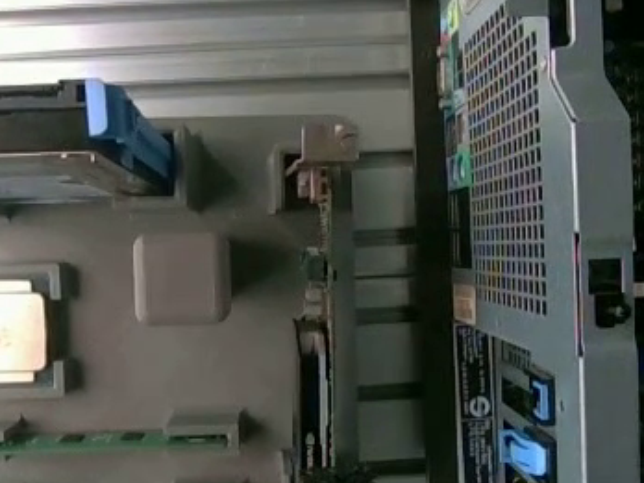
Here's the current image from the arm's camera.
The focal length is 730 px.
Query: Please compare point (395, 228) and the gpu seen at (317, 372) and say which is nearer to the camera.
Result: the gpu seen at (317, 372)
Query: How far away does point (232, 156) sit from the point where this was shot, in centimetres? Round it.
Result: around 37 cm
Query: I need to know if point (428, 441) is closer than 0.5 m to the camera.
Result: yes
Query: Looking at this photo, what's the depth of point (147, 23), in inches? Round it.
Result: around 15 in
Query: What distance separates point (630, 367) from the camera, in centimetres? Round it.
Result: around 21 cm
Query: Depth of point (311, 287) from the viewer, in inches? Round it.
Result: around 12 in
